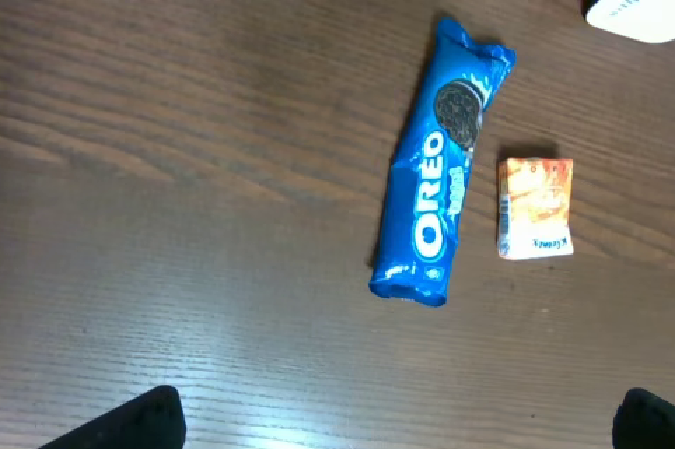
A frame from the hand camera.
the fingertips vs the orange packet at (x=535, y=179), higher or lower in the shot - lower
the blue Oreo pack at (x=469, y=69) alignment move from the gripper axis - 4.9cm to the right, 4.9cm up
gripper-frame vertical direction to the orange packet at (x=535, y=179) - down
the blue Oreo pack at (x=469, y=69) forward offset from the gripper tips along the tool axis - 26.2cm
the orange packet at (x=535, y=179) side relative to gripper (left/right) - right
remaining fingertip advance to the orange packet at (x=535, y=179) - 25.0cm
